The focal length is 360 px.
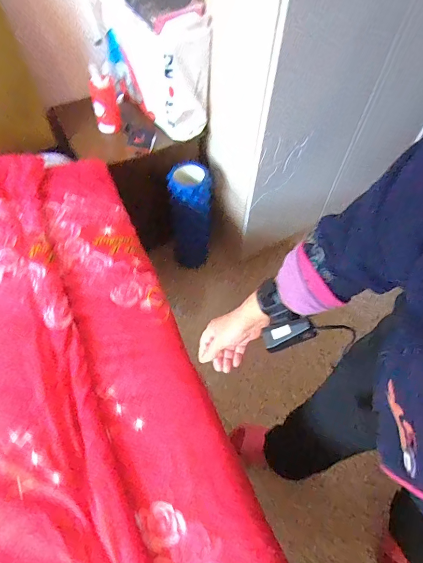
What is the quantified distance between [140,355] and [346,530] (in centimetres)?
85.0

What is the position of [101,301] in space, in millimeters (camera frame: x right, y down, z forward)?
(-228, 41, 743)

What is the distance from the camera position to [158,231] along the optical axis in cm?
138.8

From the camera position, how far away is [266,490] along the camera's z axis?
110.4cm

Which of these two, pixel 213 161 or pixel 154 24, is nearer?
pixel 154 24

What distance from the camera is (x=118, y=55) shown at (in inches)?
42.22

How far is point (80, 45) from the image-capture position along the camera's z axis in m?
1.033

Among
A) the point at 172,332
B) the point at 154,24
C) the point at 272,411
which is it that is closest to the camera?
the point at 172,332

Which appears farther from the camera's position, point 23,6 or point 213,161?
point 213,161

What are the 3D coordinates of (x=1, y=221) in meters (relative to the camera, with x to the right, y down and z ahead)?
(-0.452, -0.129, 0.774)

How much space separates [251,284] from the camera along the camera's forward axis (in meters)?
1.550

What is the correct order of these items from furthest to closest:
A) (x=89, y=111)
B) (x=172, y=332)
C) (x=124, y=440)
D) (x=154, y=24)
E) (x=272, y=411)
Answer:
(x=272, y=411)
(x=89, y=111)
(x=154, y=24)
(x=172, y=332)
(x=124, y=440)

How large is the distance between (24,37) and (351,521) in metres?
1.655

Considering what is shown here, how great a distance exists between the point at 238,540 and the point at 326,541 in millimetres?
673

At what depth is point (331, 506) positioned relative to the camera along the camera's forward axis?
1065mm

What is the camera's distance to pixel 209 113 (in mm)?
1104

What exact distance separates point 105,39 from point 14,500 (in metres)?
1.134

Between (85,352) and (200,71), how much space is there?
81.9 centimetres

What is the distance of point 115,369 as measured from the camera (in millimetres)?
656

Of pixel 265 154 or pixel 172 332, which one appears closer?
pixel 172 332

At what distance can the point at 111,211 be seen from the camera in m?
0.902

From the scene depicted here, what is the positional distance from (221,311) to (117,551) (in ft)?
3.640

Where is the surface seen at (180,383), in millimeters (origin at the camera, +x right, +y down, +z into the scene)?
(-57, 188, 659)
